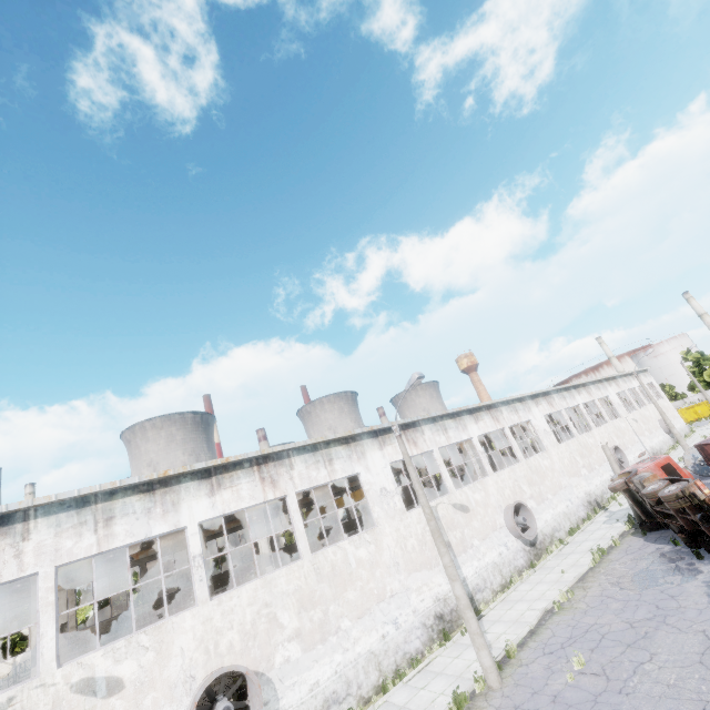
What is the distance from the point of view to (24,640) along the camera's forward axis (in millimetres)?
26219

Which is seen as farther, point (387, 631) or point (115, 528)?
point (387, 631)

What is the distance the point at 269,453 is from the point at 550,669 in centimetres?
1239

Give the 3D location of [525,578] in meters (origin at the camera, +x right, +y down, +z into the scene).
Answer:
(9.28, 12.18, 19.34)

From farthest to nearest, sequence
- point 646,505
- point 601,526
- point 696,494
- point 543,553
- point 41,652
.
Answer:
point 601,526 → point 543,553 → point 646,505 → point 696,494 → point 41,652

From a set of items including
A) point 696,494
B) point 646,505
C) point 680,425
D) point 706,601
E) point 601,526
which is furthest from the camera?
point 680,425

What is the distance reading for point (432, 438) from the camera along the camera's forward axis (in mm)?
21969

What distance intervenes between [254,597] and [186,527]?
359 centimetres

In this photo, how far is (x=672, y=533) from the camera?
18.3 meters

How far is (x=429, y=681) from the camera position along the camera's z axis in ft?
43.4

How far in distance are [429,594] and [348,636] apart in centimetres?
464

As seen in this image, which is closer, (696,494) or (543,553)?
(696,494)

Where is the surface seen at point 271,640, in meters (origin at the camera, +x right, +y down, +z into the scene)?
(-3.00, 10.23, 12.71)

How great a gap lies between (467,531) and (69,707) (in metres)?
17.3

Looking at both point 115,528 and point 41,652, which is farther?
point 115,528

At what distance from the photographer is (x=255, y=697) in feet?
37.3

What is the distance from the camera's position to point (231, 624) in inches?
486

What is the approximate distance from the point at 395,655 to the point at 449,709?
4.24 meters

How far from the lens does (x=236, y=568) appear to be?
28.9 metres

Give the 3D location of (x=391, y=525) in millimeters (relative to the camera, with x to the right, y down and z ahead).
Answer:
(1779, 8402, 17516)

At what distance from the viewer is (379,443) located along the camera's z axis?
1967 centimetres

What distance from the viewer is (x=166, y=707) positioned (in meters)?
10.6

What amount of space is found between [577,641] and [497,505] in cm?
990
